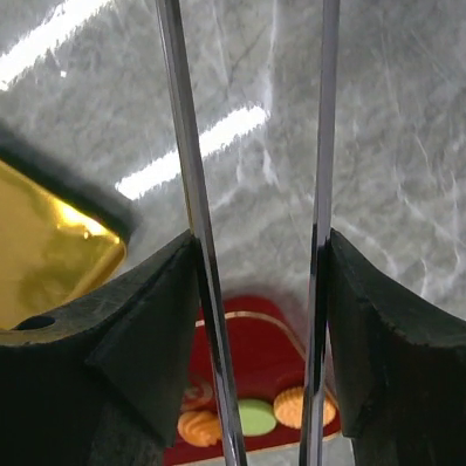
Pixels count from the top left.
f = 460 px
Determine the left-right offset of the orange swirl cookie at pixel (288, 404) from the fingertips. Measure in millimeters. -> Right by 13 millimeters.
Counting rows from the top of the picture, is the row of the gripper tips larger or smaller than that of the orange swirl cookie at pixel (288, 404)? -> Smaller.
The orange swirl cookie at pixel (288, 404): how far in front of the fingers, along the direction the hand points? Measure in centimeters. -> About 1.3 centimeters.
